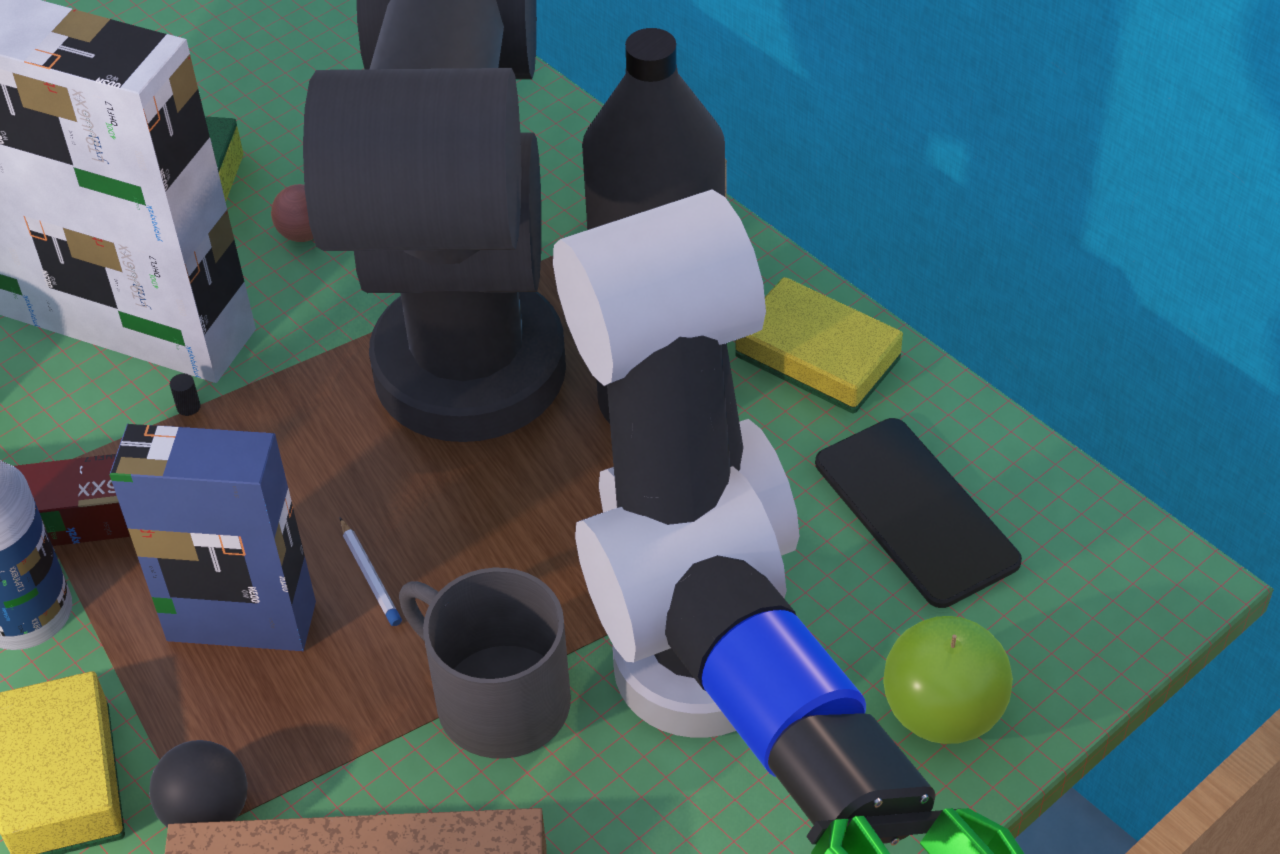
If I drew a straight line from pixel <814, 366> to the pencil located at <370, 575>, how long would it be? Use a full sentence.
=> distance from pixel <814, 366> to the pencil located at <370, 575> is roughly 0.34 metres
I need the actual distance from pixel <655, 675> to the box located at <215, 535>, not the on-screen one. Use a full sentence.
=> The vector from pixel <655, 675> to the box located at <215, 535> has a length of 0.28 metres.
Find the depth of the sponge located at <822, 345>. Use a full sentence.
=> Measured from the camera, the sponge located at <822, 345> is 1.46 metres away.
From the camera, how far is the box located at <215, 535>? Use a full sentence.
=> The box located at <215, 535> appears at a camera distance of 1.25 metres.
